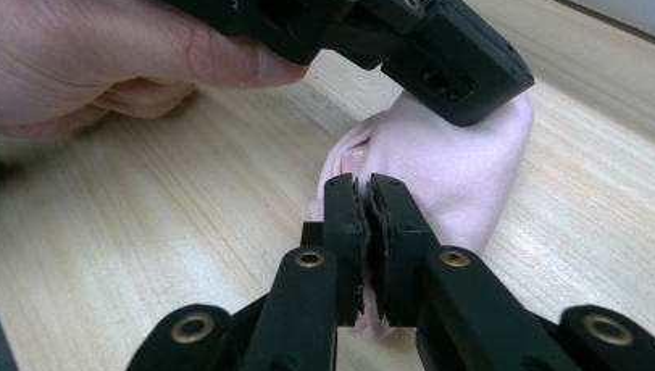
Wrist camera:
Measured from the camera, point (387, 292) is 7.3 cm away.
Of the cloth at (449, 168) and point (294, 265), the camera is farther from the cloth at (449, 168).
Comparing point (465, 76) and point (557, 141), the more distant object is point (557, 141).
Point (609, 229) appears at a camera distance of 11.3 cm.
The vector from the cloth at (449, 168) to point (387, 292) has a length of 3.6 cm.
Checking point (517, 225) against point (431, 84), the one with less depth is point (431, 84).
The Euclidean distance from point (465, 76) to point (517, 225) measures 5.5 cm.
